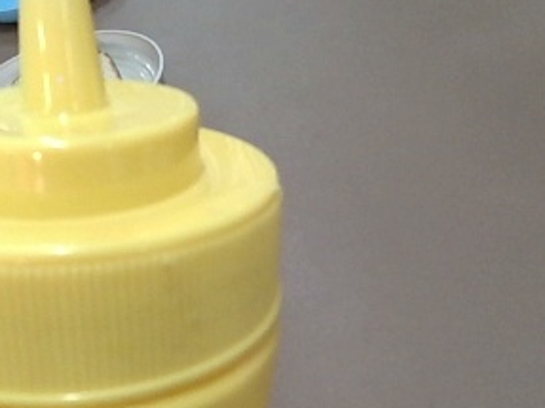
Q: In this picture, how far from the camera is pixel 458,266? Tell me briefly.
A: I'd say 427 millimeters.
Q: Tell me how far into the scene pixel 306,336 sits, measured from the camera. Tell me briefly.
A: Around 405 millimeters.
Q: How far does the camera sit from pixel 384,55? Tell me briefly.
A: About 612 millimeters from the camera.
